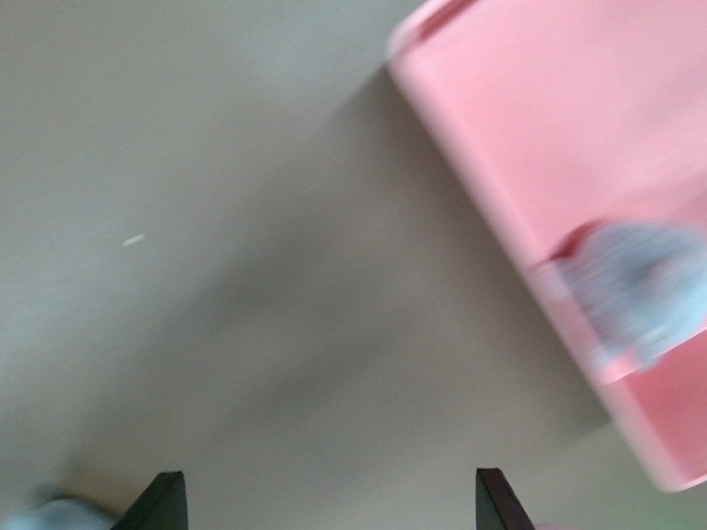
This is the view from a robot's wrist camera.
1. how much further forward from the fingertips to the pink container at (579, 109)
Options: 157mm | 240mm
157mm
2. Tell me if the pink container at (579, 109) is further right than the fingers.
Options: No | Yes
Yes
